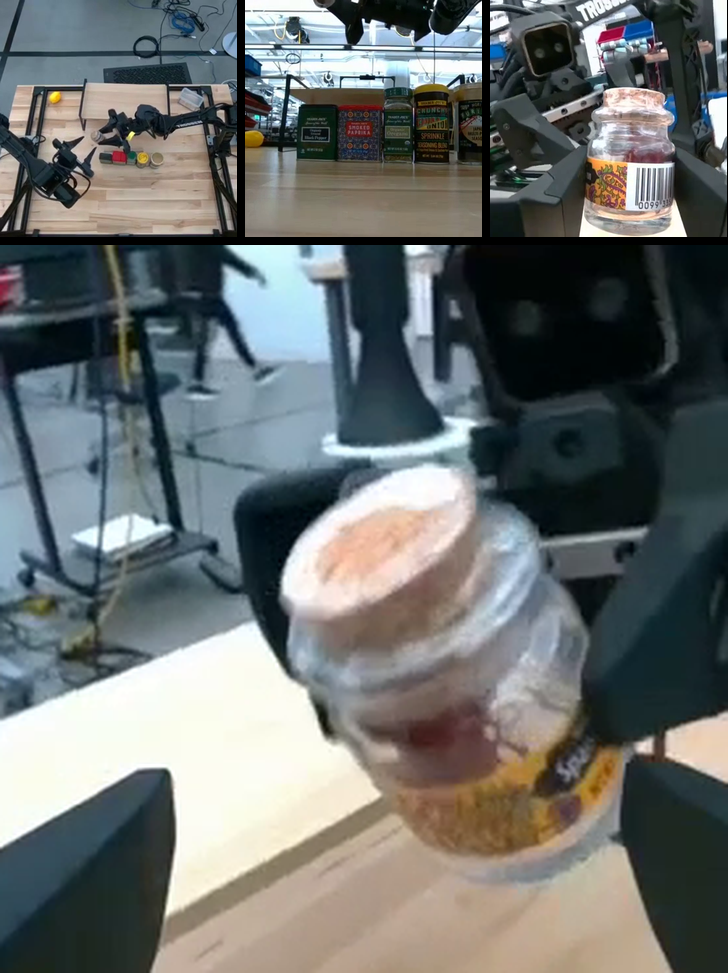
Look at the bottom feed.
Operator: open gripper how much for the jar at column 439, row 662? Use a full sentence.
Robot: A grasp on the jar at column 439, row 662 requires a jaw opening of about 40 millimeters.
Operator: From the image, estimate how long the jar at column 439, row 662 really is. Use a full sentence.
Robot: The span of the jar at column 439, row 662 along its longest direction is 67 millimeters.
